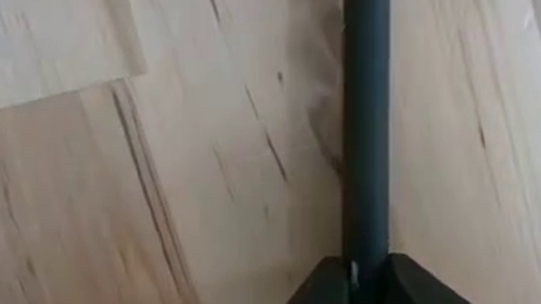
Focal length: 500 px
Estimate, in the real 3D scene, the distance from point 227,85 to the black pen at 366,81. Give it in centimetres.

2.5cm

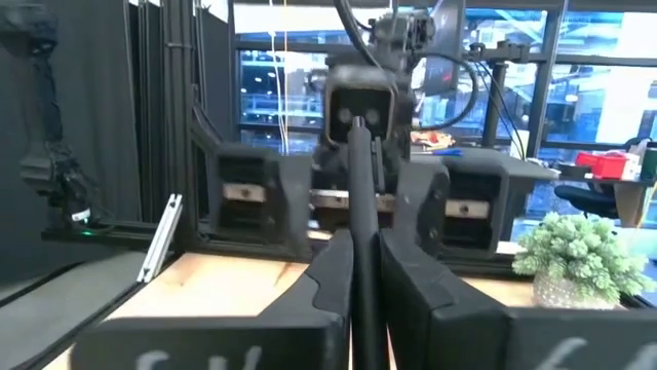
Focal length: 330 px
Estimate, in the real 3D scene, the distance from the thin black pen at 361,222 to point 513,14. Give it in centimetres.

371.3cm

